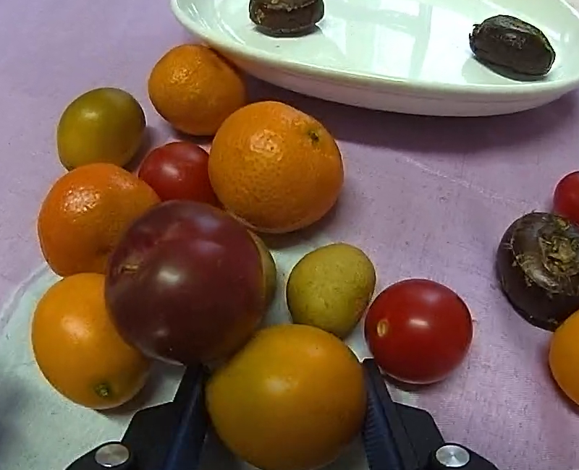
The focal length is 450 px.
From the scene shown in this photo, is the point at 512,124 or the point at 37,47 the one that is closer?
the point at 512,124

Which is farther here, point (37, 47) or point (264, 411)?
point (37, 47)

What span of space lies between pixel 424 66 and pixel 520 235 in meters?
0.121

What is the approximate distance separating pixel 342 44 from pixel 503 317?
0.555 feet

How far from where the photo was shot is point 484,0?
27.0cm

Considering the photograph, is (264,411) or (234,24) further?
(234,24)

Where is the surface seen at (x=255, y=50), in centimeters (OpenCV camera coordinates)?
(-1.3, -7.4, 16.8)

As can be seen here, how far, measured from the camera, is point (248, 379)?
9.6cm

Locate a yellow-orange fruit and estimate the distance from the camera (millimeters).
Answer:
(287, 398), 92 millimeters

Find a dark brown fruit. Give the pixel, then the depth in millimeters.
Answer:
(551, 270), 123 millimeters

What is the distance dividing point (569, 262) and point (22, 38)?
389 mm

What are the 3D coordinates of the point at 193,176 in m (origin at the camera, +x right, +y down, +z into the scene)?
(-0.033, -0.020, 0.152)

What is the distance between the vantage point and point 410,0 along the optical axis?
27.2cm

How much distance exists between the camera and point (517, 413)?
11.4 cm

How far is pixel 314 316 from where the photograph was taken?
0.123 meters

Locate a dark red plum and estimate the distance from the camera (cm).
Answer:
(186,293), 8.9 cm

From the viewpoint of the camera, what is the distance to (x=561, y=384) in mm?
111

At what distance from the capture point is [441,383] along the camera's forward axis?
0.122 meters

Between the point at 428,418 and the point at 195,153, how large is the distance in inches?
4.58

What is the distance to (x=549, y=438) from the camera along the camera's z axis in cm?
10.8

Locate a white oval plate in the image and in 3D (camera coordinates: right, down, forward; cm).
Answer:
(427,92), at (5.0, -5.2, 15.2)

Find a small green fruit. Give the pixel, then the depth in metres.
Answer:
(331, 288), 0.123 metres
